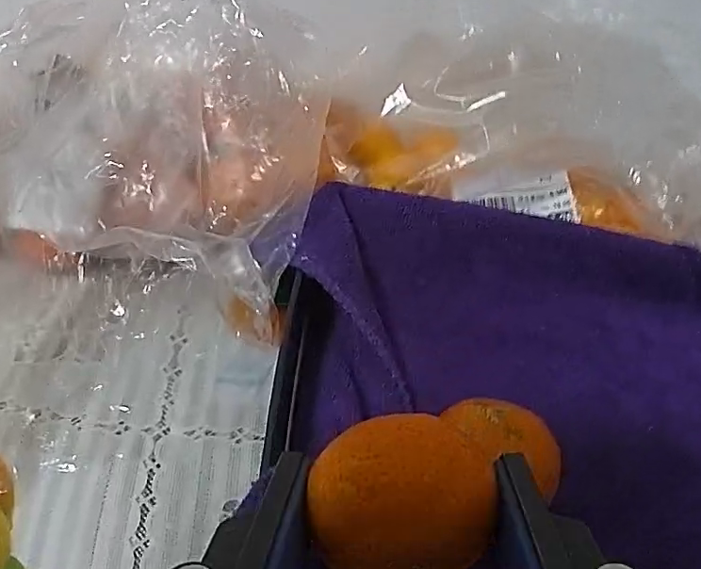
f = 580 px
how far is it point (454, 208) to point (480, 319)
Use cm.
4.6 cm
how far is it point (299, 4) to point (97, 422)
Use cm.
23.0 cm
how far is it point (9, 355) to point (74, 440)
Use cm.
4.9 cm
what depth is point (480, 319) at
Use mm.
227 mm
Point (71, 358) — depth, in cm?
19.0 cm
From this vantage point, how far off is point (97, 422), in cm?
17.3 cm
